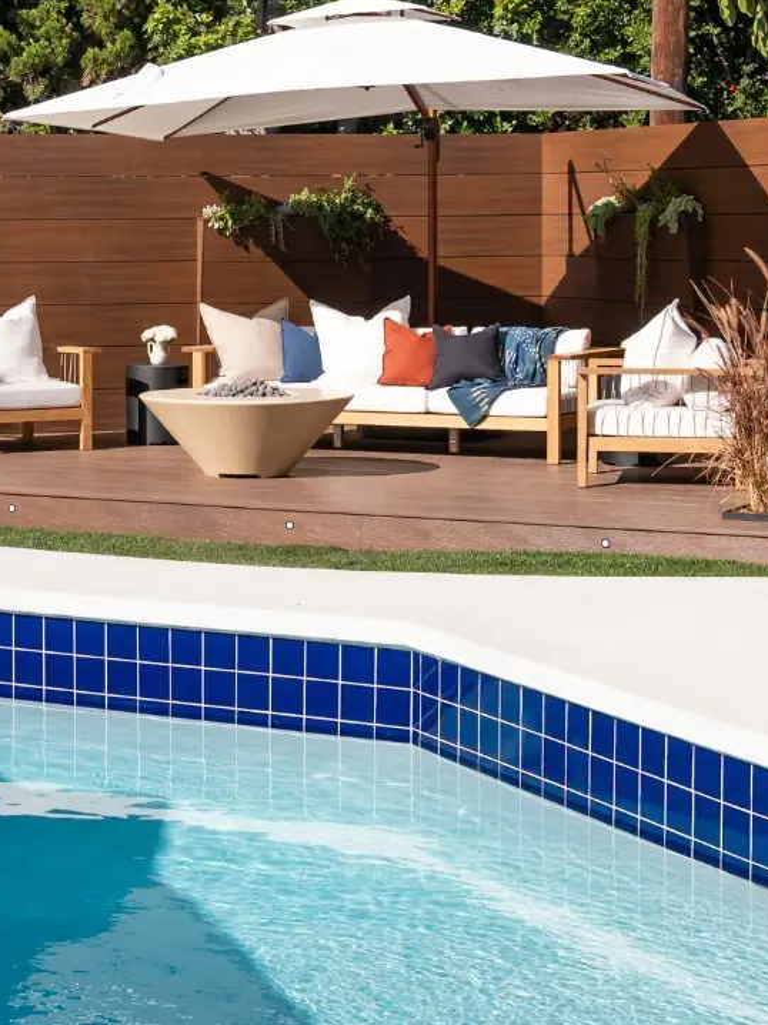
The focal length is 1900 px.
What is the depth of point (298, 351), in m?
10.266
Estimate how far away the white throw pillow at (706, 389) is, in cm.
864.8
